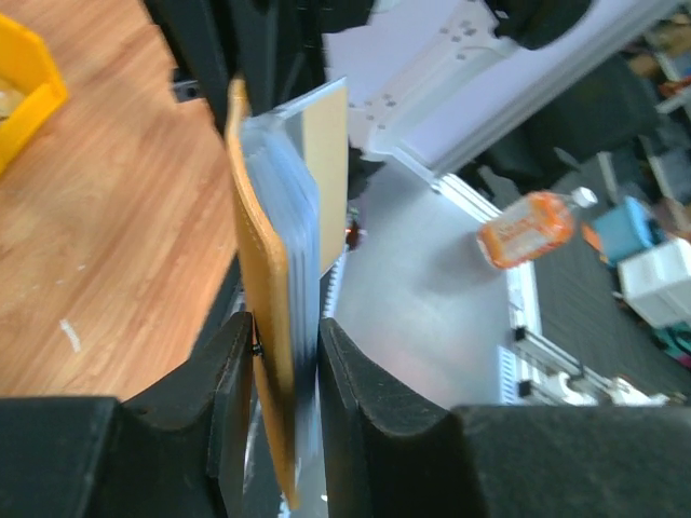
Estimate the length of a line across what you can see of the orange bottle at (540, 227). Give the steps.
Physical size ≈ 10.7 cm
Opposite edges: (525, 197), (552, 250)
Size in pixels = √((552 − 525)² + (250 − 197)²) = 59 px
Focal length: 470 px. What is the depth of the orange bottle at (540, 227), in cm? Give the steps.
Depth = focal length × physical size ÷ size in pixels = 470 × 10.7 ÷ 59 = 85.2 cm
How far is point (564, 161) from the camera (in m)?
2.180
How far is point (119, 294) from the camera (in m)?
0.476
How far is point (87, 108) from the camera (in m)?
0.560
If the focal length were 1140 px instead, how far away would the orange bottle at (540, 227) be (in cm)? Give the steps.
Depth = focal length × physical size ÷ size in pixels = 1140 × 10.7 ÷ 59 = 206.7 cm
